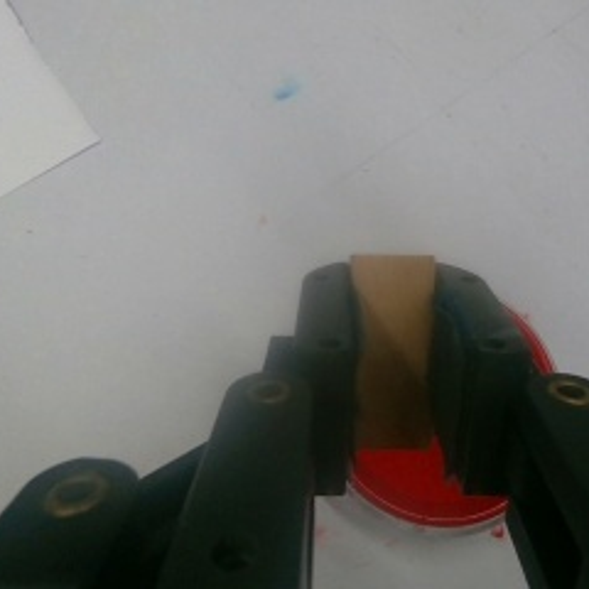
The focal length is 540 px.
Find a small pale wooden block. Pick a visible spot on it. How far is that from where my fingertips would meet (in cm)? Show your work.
Where the fingertips would meet: pixel (387, 325), depth ≈ 11.2 cm
Small pale wooden block: pixel (393, 278), depth ≈ 9.8 cm
Forward = object depth − fingertip depth = 9.8 − 11.2 = -1.4 cm
Right of the fingertips ≈ 0.0 cm
Down from the fingertips ≈ -0.9 cm
Total distance = √(forward² + right² + down²) = √((-1.4)² + 0.0² + (-0.9)²) = 1.7 cm
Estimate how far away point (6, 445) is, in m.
0.166
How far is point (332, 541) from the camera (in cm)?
16.2
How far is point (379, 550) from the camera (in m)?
0.162
